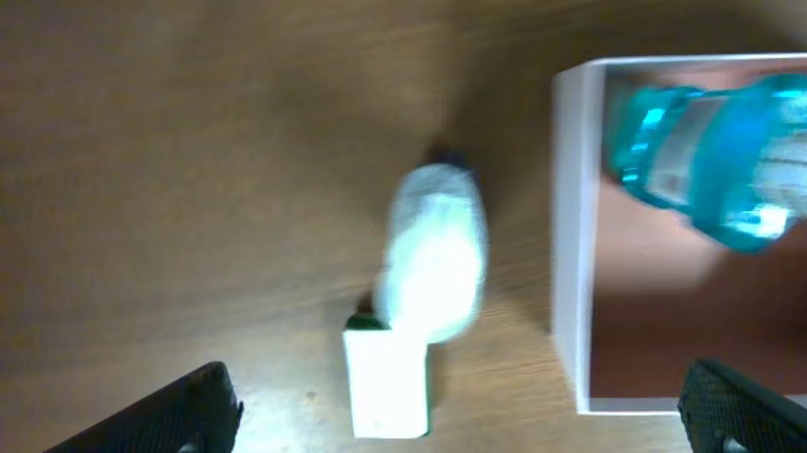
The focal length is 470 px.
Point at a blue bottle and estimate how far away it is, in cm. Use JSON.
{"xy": [744, 155], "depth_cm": 18.5}
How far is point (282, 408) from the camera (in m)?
0.370
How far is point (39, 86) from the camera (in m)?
0.318
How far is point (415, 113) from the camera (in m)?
0.318
